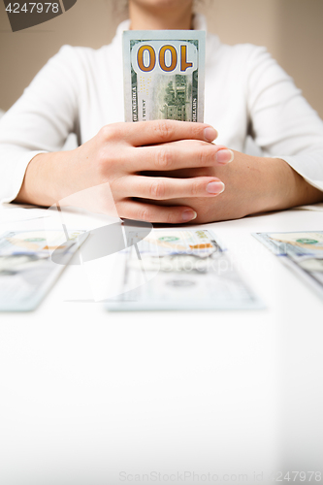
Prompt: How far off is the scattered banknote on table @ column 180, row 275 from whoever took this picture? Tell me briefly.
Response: It's 23.9 centimeters away.

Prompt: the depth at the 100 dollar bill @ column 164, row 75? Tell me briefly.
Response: 33.1 centimeters.

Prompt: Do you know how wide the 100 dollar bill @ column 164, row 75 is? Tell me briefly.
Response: About 6.5 centimeters.

